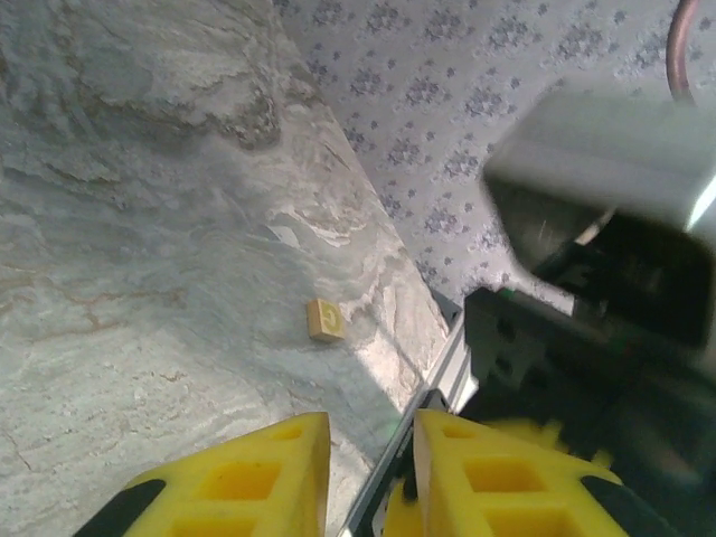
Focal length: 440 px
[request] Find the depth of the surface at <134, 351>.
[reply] 23.8 cm
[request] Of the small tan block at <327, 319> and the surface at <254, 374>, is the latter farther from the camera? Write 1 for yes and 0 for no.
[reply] 0
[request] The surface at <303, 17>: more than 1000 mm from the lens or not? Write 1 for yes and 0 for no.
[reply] 0
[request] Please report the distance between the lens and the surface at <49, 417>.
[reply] 19.3 cm
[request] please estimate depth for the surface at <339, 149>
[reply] 54.5 cm
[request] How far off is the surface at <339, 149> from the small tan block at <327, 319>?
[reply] 27.0 cm
